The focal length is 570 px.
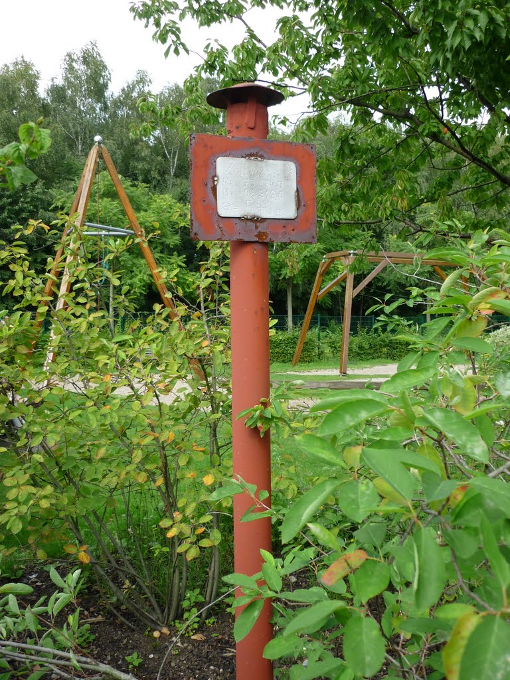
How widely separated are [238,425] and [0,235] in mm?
26845

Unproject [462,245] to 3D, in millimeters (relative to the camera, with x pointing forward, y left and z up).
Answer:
(1485, -545, 249)

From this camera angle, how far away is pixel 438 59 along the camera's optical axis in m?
4.02

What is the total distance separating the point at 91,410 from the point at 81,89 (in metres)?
36.3

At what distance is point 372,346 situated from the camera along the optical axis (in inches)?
814

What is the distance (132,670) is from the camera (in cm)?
217

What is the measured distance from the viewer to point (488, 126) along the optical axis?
5.29 metres

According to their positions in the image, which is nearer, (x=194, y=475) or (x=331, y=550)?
(x=331, y=550)

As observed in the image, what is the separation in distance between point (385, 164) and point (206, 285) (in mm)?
4402

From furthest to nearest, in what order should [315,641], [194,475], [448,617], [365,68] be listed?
[365,68], [194,475], [315,641], [448,617]

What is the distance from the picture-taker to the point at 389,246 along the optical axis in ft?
95.8

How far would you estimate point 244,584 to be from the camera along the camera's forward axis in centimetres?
107

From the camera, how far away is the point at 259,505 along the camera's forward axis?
1474 millimetres

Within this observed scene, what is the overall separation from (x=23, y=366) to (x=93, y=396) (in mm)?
345

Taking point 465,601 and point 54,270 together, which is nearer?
point 465,601

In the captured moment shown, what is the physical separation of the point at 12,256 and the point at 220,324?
103 cm

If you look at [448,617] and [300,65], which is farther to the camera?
[300,65]

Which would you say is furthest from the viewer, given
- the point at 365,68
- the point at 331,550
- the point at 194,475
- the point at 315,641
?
the point at 365,68

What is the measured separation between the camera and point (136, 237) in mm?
2982

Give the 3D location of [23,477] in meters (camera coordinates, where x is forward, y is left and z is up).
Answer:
(2.09, 0.86, -0.51)

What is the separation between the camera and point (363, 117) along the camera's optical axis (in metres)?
6.11

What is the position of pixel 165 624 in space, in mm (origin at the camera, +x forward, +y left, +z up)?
(2459, 391, -1238)

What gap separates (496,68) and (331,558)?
167 inches
